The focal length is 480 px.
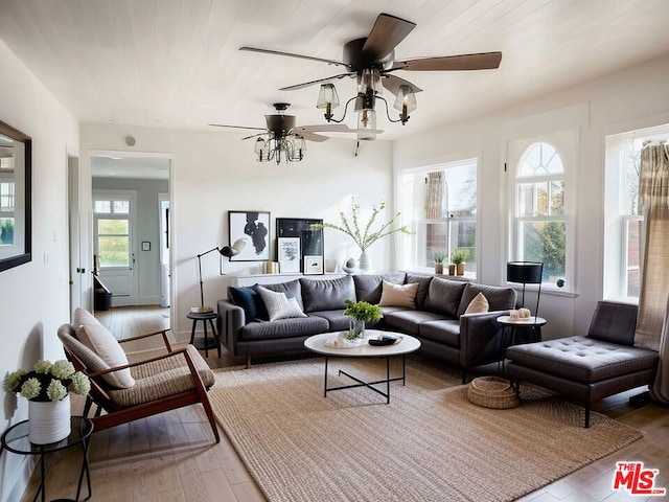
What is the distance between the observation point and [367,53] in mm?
2732

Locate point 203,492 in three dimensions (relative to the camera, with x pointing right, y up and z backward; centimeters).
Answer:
(-71, -130, -260)

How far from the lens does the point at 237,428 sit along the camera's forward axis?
3.41 metres

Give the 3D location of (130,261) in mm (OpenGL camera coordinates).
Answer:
(-4226, -227, -9922)

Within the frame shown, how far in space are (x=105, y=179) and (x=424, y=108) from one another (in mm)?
7305

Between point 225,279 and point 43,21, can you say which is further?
point 225,279

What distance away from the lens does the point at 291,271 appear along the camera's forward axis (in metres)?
6.48

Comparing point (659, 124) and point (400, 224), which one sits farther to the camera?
point (400, 224)

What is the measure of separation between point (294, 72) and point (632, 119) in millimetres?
2816

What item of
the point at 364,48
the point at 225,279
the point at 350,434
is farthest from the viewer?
the point at 225,279

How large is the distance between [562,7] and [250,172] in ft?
14.3

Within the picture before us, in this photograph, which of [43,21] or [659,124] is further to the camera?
[659,124]

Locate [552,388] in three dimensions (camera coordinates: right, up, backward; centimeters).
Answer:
(160, -101, -353)

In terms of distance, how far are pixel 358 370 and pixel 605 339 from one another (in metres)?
2.22

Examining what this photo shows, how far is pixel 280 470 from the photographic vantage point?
279 cm

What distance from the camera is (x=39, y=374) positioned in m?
2.55

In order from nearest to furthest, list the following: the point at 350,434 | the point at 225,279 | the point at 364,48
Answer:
the point at 364,48, the point at 350,434, the point at 225,279

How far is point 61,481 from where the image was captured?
8.85ft

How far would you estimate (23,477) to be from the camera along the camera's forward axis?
2.63 metres

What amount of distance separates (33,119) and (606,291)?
4.94 meters

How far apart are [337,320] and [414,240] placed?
2.20m

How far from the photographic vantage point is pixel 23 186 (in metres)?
3.12

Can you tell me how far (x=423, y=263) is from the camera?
6.80m
